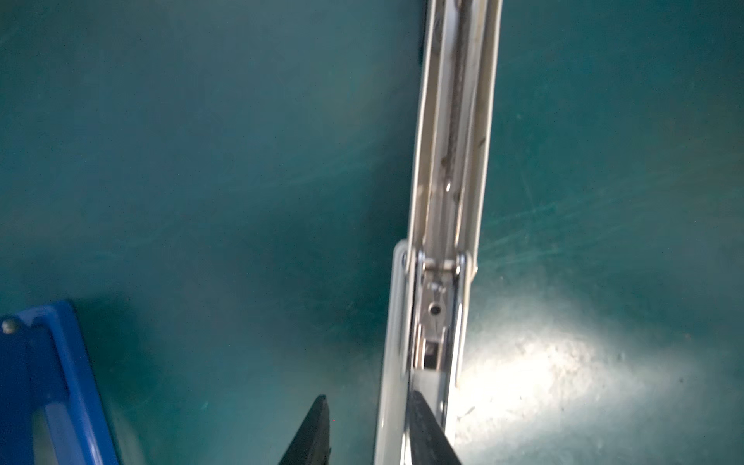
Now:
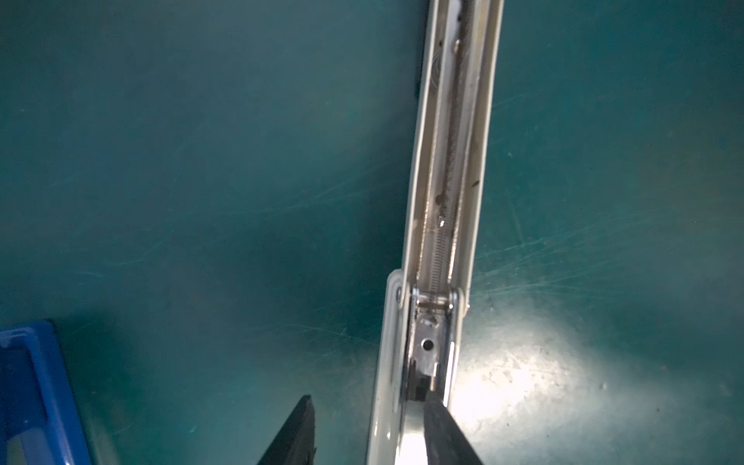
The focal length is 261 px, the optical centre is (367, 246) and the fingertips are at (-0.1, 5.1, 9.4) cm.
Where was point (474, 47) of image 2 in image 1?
[478, 1]
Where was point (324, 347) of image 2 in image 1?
[332, 321]
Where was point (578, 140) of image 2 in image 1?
[590, 97]
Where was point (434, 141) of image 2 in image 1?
[438, 100]
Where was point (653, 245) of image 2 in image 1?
[674, 206]
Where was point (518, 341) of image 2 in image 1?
[530, 312]
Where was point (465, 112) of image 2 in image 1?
[469, 68]
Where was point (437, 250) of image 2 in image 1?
[444, 214]
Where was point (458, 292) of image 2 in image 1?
[466, 255]
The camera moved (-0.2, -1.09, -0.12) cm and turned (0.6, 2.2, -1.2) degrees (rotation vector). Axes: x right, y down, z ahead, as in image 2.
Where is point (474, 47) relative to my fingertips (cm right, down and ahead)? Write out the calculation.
Same point in image 1: (478, 1)
Lens distortion: small
With the camera's turn undone = (478, 1) rotated by (-0.6, -2.2, 1.2) degrees = (470, 12)
Shift in y = 12 - 47 = -35 px
Pixels from centre = 12 - 246 = -234 px
Depth = (focal length * move down - pixels from centre * move ahead) / shift = (261 * (-1.09) - (-234) * (-0.12)) / (-35) = (-284.49 - 28.08) / (-35) = -312.57 / (-35) = 8.9 cm
Right of the camera ~ 3.7 cm
Down from the camera ~ -6.4 cm
Offset = (right, down, depth) - fingertips = (3.7, -6.4, 8.9) - (-0.1, 5.1, 9.4) = (3.8, -11.5, -0.5) cm
Would closing now pinch that exact spot? no
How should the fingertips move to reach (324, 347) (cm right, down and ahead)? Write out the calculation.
Same point in image 1: (332, 321)
Lens distortion: small
With the camera's turn undone = (332, 321) rotated by (-0.6, -2.2, 1.2) degrees = (320, 324)
Shift in y = 324 - 347 = -23 px
Pixels from centre = 324 - 246 = 78 px
Depth = (focal length * move down - pixels from centre * move ahead) / shift = (261 * (-1.09) - 78 * (-0.12)) / (-23) = (-284.49 - (-9.36)) / (-23) = -275.13 / (-23) = 12.0 cm
Right of the camera ~ -1.9 cm
Down from the camera ~ 4.3 cm
Offset = (right, down, depth) - fingertips = (-1.9, 4.3, 12.0) - (-0.1, 5.1, 9.4) = (-1.8, -0.8, 2.6) cm
Would closing now pinch that exact spot? no
